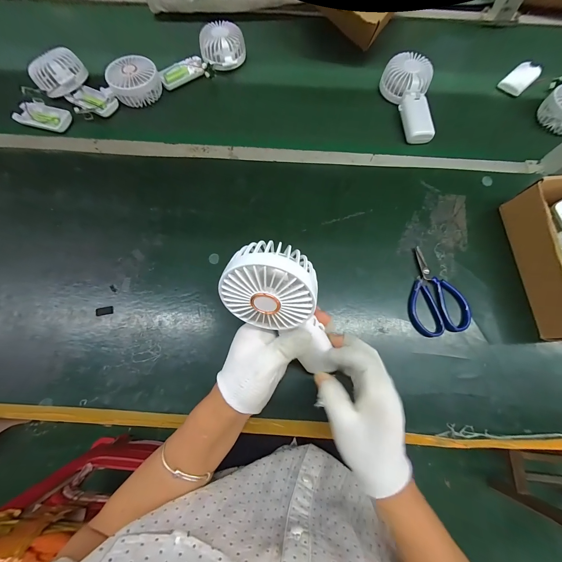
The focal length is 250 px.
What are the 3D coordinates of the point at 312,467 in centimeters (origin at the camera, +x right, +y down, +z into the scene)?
(4.3, 25.5, 34.5)

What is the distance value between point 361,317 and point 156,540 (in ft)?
1.007

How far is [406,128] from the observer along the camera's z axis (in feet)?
1.457

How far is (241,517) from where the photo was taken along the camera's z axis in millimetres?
244

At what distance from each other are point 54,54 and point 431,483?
1.529m

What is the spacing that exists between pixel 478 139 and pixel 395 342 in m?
0.469

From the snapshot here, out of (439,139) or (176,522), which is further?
(439,139)

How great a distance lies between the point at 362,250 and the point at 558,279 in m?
0.236

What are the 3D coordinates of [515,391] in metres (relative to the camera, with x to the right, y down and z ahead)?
(0.302, 0.142, 0.324)

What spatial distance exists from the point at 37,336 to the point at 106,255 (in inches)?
5.44

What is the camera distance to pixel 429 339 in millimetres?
346

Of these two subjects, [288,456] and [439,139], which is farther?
[439,139]

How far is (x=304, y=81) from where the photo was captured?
0.556 m

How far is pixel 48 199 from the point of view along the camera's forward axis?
39.0 cm

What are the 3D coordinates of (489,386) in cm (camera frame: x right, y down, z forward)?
(27.2, 13.8, 33.0)

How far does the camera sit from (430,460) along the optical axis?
3.027 ft

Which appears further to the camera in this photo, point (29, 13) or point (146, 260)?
point (29, 13)

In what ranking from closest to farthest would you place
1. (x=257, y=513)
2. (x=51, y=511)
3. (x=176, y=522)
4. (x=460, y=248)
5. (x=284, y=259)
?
(x=284, y=259), (x=176, y=522), (x=257, y=513), (x=460, y=248), (x=51, y=511)

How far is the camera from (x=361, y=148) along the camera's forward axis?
0.588 metres

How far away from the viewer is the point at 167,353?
13.40 inches

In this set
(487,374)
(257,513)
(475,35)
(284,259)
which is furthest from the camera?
(475,35)

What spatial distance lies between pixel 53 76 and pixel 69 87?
0.023 metres

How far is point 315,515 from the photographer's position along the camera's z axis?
292mm
